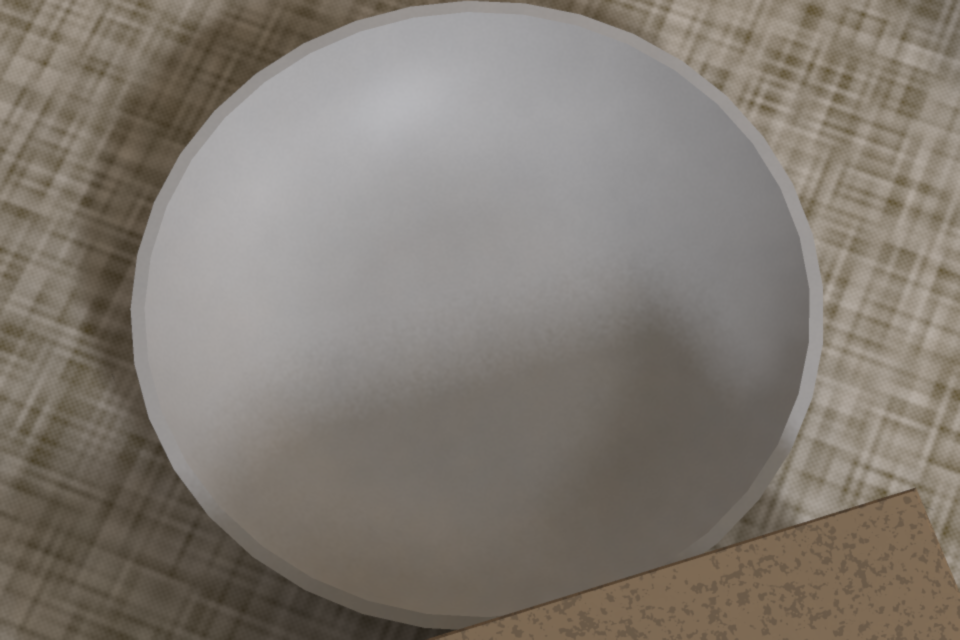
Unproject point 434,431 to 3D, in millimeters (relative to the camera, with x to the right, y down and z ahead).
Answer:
(-10, 25, 569)

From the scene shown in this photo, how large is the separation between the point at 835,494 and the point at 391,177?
0.411 ft

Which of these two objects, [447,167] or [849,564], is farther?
[447,167]

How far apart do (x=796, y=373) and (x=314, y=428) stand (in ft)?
0.352

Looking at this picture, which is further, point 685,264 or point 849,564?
point 685,264

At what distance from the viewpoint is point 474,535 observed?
1.826 feet

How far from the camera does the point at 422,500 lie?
0.562 m

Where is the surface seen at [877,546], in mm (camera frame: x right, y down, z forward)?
(73, 41, 468)

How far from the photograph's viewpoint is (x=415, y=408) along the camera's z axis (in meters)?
0.571

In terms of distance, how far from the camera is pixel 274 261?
1.910ft

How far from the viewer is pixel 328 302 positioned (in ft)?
1.910

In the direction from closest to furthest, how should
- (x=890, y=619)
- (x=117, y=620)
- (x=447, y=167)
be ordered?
(x=890, y=619), (x=117, y=620), (x=447, y=167)

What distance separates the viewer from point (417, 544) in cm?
55.4

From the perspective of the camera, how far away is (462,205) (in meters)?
0.592

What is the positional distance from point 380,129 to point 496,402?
0.071 m

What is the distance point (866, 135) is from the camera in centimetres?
60.4

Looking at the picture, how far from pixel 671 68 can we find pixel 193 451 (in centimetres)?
13.8
